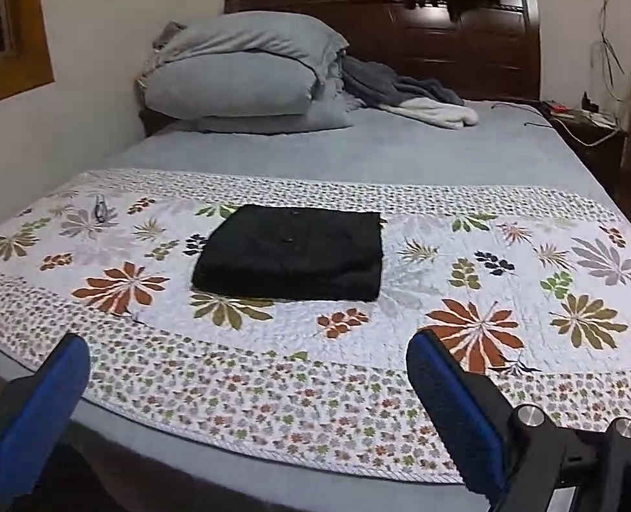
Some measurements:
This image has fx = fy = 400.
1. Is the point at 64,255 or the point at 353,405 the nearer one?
the point at 353,405
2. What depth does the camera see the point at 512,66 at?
174.1 centimetres
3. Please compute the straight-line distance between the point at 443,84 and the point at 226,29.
116.1 centimetres
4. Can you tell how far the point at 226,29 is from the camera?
134.0 centimetres
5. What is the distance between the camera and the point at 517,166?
109.9 centimetres
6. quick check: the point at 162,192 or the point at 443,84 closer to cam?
the point at 162,192
